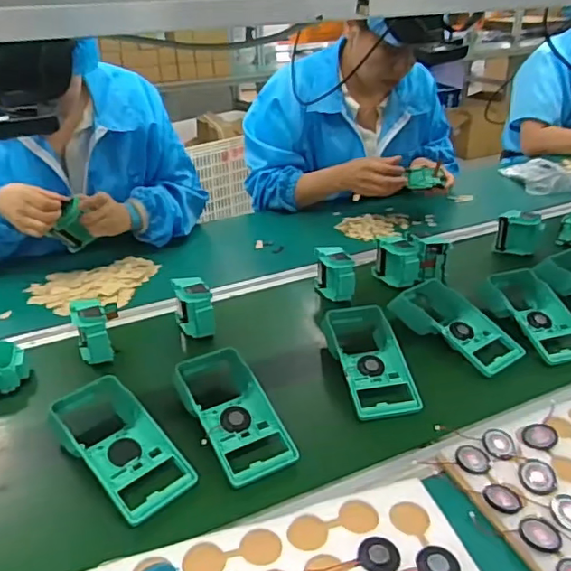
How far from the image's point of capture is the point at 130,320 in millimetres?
821

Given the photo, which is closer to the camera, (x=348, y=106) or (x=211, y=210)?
(x=348, y=106)

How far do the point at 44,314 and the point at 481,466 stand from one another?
2.219ft

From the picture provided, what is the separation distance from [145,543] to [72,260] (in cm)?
66.5

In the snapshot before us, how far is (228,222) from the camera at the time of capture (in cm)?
125.6

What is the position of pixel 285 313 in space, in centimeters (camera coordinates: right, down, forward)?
(0.1, 4.5, 88.5)

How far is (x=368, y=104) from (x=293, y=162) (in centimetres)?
22.2

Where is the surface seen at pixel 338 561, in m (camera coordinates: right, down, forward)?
(0.043, 0.224, 0.451)

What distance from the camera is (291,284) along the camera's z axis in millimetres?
952

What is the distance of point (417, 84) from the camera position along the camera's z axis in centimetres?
130.9

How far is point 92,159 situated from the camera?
1017 millimetres

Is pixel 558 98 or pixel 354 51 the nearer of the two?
pixel 354 51

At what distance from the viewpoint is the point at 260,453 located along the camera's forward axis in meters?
0.602

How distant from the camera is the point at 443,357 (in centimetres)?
78.1

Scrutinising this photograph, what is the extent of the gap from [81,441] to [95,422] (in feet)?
0.098

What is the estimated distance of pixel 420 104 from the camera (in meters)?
1.310

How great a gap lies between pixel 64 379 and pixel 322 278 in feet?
1.415

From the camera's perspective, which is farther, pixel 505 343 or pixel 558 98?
pixel 558 98

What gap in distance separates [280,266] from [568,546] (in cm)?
66.7

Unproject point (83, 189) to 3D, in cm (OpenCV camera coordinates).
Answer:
(-36.9, -17.6, 101.6)

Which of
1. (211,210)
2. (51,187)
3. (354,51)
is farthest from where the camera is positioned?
(211,210)

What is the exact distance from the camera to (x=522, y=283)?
88.5cm

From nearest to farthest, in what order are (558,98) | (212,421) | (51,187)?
(212,421)
(51,187)
(558,98)
